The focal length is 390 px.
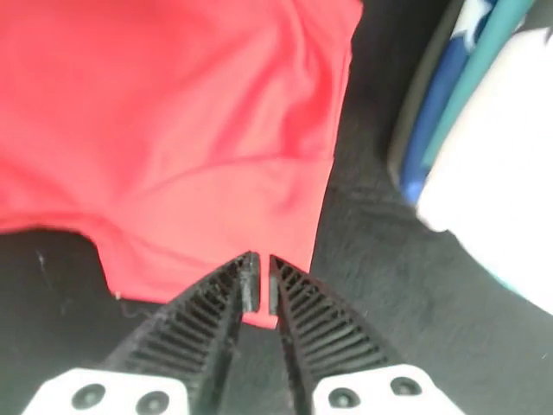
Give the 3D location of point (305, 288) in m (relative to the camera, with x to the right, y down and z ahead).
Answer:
(0.009, 0.024, 0.109)

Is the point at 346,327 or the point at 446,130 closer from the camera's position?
the point at 346,327

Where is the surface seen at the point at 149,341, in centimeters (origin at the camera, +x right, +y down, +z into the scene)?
(-2.8, 3.2, 8.9)

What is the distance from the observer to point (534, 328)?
269 millimetres

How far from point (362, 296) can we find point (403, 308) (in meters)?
0.029

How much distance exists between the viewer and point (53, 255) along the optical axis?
0.817 feet

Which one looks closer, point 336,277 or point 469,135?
point 469,135

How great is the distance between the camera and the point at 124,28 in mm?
220

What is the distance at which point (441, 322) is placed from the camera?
26.7 centimetres

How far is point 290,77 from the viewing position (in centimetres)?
22.6

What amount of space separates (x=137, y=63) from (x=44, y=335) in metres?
0.187

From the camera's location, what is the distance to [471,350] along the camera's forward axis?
0.272 m

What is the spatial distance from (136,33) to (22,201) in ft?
0.395

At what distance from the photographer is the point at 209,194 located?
9.38 inches

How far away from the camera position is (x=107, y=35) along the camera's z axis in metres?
0.220

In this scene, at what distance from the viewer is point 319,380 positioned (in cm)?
7.9

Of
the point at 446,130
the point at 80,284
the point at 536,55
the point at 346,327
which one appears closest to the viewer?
the point at 346,327

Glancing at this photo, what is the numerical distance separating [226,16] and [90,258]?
0.553 ft

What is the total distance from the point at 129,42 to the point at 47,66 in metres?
0.049

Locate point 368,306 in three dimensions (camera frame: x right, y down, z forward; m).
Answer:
(0.065, 0.070, 0.263)

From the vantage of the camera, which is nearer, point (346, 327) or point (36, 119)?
point (346, 327)

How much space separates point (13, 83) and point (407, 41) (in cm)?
22.6

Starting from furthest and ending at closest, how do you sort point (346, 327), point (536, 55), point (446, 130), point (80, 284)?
1. point (80, 284)
2. point (446, 130)
3. point (536, 55)
4. point (346, 327)
